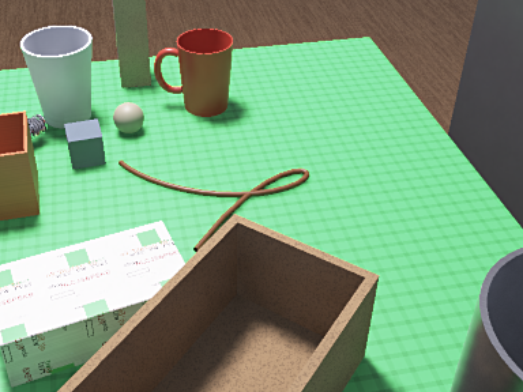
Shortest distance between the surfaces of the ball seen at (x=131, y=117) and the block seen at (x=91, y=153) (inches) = 1.1
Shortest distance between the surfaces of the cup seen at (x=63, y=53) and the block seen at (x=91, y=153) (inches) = 1.8
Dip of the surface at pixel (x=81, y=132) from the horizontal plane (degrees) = 1
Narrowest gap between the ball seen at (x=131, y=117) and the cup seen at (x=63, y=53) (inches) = 1.6
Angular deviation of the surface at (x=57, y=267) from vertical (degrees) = 90
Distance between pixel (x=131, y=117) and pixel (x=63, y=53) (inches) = 5.4
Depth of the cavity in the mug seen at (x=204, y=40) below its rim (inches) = 3.7
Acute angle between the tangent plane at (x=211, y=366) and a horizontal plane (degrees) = 0
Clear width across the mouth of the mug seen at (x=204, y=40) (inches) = 2.8
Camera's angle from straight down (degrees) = 51
